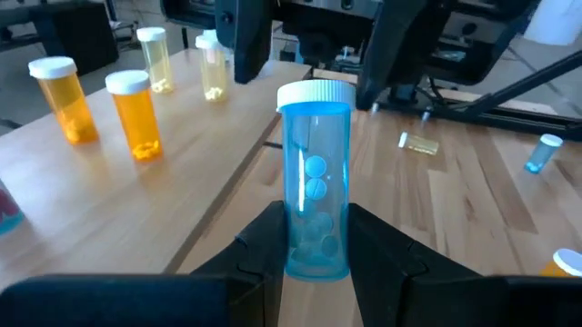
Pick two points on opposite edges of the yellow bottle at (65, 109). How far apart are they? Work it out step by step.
Physical size ≈ 6.5 cm
Opposite edges: (48, 57), (77, 143)
Apparent size = √((77 − 48)² + (143 − 57)²) = 91 px
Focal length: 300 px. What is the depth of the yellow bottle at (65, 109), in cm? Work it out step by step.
Depth = focal length × physical size ÷ apparent size = 300 × 6.5 ÷ 91 = 21.4 cm
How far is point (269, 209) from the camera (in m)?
0.097
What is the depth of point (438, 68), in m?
0.166
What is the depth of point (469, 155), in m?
0.529
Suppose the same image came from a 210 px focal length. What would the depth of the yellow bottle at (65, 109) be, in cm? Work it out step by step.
Depth = focal length × physical size ÷ apparent size = 210 × 6.5 ÷ 91 = 15.0 cm
